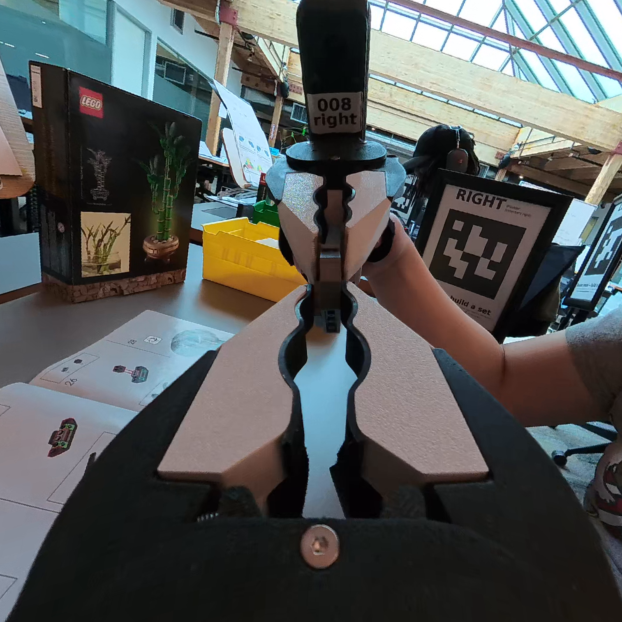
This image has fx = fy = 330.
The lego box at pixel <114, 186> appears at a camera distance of 17.2 inches.
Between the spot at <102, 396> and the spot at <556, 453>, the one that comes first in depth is the spot at <102, 396>.
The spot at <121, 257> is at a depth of 18.9 inches.
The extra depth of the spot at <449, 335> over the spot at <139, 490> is 11.6 inches.
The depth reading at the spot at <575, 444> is 66.9 inches.
